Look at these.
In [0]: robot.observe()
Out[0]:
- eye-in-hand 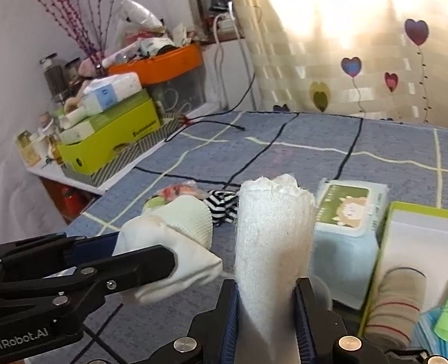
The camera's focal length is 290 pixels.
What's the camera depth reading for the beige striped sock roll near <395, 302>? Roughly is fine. 0.20 metres.
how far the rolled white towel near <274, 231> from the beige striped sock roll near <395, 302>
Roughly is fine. 0.17 metres.
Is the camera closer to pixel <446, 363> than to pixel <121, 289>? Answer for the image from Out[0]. Yes.
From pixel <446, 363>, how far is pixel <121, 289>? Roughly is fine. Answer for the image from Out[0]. 0.14 metres.
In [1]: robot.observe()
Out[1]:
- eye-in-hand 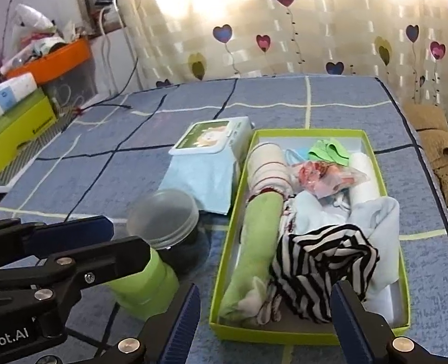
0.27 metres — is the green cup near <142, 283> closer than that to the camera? Yes.
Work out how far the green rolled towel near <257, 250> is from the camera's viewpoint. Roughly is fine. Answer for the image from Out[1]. 0.22 metres.
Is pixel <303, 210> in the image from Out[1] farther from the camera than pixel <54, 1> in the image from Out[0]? No.
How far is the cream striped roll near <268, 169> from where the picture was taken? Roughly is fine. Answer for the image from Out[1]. 0.31 metres.
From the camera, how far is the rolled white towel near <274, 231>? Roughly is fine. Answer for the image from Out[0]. 0.11 metres.
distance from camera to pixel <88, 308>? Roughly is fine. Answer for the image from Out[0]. 0.11 metres.
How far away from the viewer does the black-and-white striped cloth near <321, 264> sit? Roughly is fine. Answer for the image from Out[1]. 0.19 metres.
